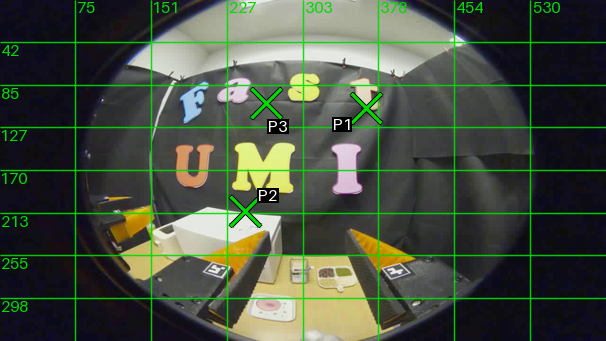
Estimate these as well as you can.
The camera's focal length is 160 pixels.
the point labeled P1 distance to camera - 81 cm.
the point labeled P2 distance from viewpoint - 80 cm.
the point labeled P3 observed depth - 82 cm.
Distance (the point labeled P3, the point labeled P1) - 62 cm.
